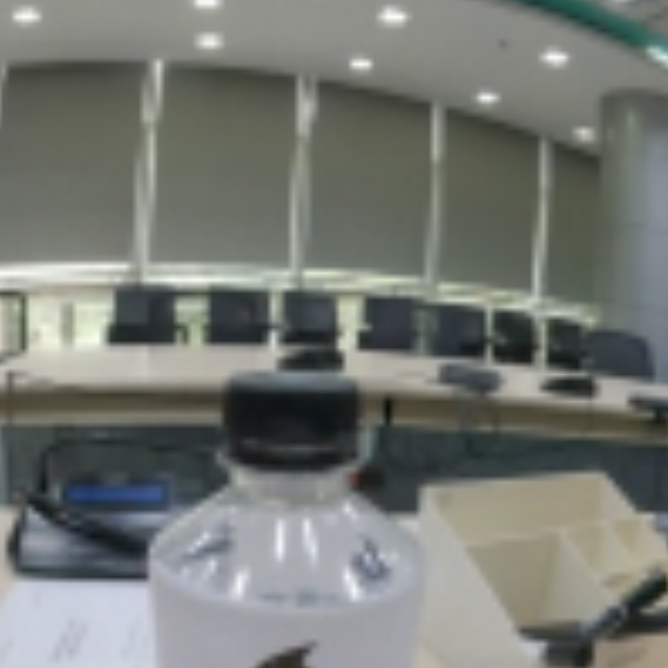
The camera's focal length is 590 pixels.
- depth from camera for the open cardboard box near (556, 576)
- Roughly 1.4 ft from the viewpoint.
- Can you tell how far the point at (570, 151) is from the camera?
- I'd say 20.1 ft.
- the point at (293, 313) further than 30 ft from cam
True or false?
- false
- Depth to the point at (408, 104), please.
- The depth is 18.1 ft.
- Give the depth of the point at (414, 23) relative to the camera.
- 12.5 ft, roughly.
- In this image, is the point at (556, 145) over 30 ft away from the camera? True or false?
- false
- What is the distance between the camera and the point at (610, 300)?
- Estimated at 14.4 ft.
